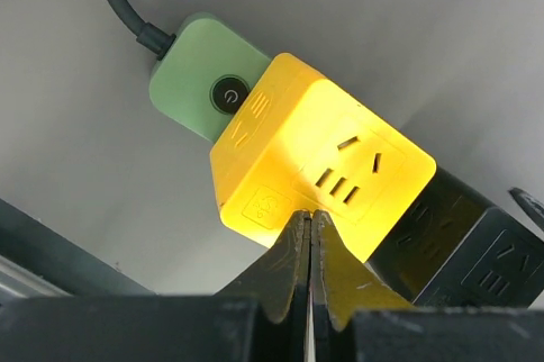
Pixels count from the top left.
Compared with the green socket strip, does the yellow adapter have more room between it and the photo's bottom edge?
No.

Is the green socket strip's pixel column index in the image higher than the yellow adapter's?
No.

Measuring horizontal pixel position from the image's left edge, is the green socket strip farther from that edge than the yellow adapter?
No.

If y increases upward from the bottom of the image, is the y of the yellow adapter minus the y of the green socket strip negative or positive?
Negative.

